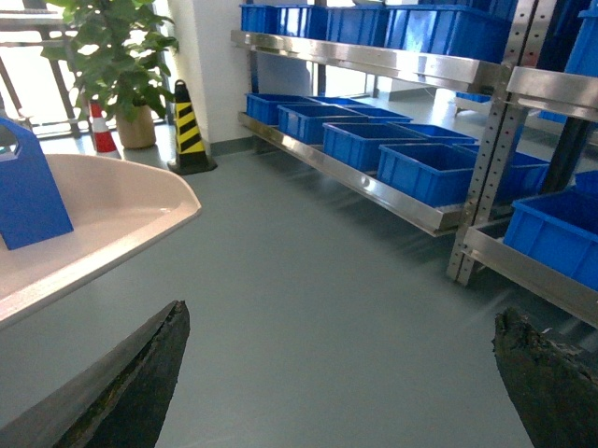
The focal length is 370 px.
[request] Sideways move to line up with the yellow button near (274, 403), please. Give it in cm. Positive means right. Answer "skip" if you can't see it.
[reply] skip
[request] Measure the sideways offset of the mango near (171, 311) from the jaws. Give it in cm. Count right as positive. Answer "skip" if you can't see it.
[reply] skip
